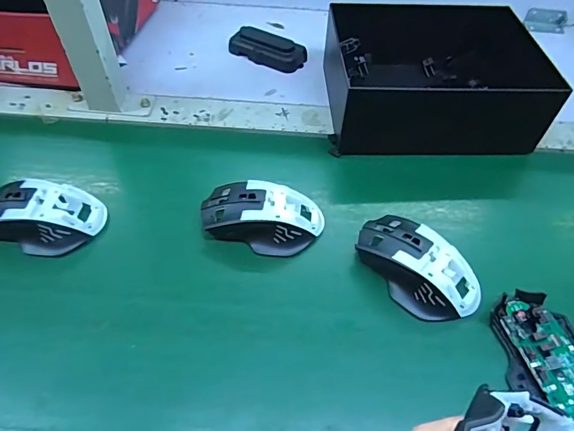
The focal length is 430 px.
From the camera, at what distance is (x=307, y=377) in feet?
1.087

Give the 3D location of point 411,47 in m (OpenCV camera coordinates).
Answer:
(0.171, -0.230, 0.589)

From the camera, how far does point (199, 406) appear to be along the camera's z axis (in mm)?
318

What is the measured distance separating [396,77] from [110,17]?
37.9 cm

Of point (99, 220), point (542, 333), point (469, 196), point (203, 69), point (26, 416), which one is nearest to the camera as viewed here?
point (26, 416)

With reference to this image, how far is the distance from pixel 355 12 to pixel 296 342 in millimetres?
425

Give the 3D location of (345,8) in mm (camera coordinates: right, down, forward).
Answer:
(73, -262, 544)

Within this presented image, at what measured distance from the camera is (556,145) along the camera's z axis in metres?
0.513

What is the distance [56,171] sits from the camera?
459mm

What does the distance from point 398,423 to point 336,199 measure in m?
0.214

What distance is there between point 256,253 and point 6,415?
0.224 metres

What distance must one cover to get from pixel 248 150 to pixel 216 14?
0.316 metres

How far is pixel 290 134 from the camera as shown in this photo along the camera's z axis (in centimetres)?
50.5

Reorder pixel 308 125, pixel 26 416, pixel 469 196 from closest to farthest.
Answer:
pixel 26 416, pixel 469 196, pixel 308 125

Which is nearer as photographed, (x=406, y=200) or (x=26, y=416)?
(x=26, y=416)

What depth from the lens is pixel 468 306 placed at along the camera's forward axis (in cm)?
36.8

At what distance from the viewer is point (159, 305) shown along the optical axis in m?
0.365

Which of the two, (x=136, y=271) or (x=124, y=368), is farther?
(x=136, y=271)

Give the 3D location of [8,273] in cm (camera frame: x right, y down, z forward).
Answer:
(-24.6, 5.1, 37.9)

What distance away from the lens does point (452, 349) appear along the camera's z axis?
13.69 inches

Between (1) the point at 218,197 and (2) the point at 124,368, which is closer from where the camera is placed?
(2) the point at 124,368

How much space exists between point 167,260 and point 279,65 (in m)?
0.321

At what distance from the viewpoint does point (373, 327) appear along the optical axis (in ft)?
1.162
